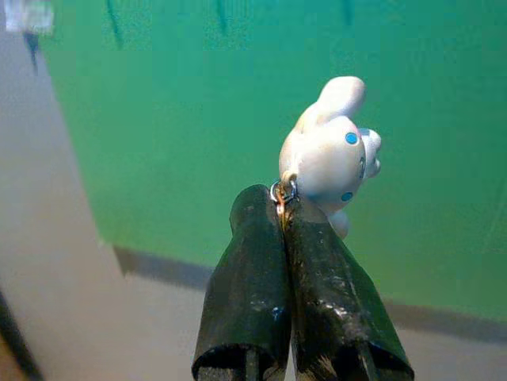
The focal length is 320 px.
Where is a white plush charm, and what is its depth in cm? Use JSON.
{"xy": [328, 154], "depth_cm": 9.4}
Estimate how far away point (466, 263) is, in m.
0.262
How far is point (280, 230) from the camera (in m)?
0.075
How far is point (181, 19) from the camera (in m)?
0.258
